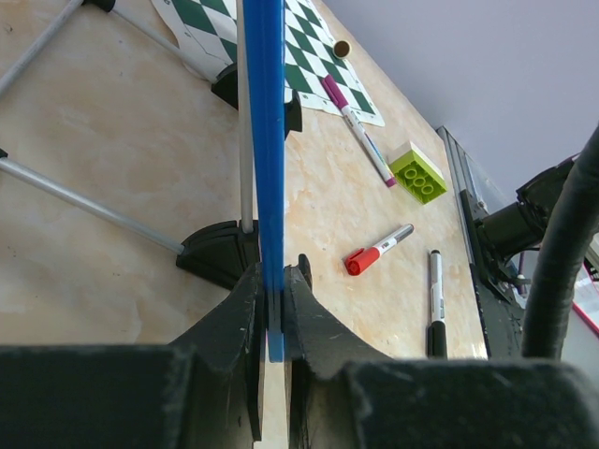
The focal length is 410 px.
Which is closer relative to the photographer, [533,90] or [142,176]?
[142,176]

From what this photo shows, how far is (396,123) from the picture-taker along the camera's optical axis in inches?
23.10

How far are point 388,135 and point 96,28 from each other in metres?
0.380

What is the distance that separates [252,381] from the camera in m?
0.078

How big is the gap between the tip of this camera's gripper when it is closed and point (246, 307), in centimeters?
4.9

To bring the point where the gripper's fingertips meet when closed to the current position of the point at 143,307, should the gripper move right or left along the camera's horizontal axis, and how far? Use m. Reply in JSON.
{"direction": "left", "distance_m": 0.055}

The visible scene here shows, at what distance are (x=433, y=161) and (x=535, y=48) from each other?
28.5 cm

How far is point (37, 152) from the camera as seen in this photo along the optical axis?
0.537 ft

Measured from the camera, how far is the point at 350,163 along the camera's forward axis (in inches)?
15.71

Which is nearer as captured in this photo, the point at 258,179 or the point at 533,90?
the point at 258,179

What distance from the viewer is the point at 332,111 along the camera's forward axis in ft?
1.414

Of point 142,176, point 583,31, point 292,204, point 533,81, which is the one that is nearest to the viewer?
point 142,176

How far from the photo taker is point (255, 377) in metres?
0.086

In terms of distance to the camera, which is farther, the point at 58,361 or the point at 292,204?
the point at 292,204

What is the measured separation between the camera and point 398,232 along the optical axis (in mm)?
374

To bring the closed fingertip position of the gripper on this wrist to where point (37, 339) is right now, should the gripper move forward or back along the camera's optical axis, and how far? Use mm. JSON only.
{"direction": "back", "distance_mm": 18}

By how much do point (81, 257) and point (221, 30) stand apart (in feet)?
0.849

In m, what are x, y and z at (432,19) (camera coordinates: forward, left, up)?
(0.689, -0.223, 0.345)

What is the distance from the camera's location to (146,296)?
16.8cm

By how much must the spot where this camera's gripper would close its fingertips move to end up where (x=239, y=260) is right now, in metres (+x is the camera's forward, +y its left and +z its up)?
(0.040, 0.019, 0.002)

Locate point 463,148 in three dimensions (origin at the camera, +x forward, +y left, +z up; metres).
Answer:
(0.829, -0.327, 0.153)

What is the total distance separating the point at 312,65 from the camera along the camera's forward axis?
0.458 meters

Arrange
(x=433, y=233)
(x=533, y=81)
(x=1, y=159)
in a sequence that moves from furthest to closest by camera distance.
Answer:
(x=533, y=81) → (x=433, y=233) → (x=1, y=159)

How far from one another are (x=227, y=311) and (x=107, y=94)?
0.550 feet

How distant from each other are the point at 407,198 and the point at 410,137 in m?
0.170

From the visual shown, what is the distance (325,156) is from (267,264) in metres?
0.269

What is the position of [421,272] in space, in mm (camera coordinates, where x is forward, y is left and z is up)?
(389, -114, -46)
